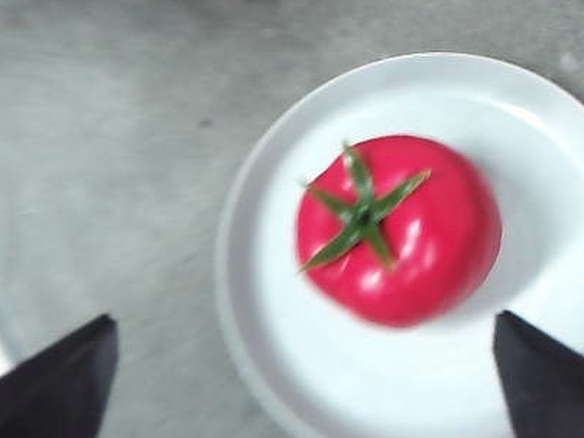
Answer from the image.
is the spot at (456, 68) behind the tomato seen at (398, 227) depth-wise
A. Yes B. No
A.
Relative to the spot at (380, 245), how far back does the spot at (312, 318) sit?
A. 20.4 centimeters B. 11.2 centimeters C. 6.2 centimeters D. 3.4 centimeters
C.
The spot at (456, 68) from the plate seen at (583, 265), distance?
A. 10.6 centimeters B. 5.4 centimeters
A.
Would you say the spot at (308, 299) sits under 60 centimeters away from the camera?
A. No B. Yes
B.
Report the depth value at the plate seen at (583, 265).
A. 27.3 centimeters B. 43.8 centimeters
A.
